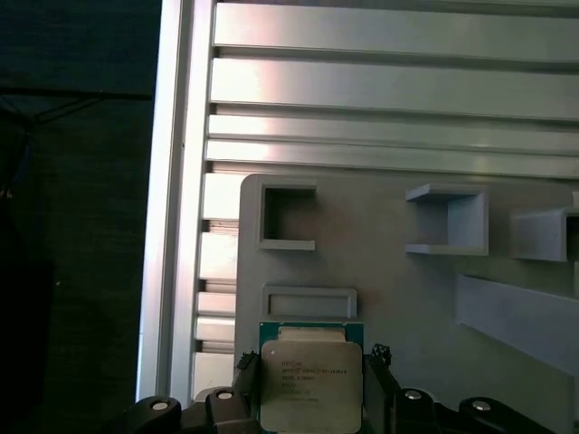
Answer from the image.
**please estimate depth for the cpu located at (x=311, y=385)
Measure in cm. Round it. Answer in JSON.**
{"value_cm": 15}

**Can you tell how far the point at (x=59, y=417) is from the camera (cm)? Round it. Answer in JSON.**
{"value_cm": 106}

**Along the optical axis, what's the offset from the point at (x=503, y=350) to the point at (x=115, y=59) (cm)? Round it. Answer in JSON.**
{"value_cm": 89}

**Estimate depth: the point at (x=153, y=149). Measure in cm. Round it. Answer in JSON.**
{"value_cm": 24}

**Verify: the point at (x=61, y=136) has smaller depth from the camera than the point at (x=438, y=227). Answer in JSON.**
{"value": false}

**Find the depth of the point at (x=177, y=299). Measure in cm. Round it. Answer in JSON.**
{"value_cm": 24}

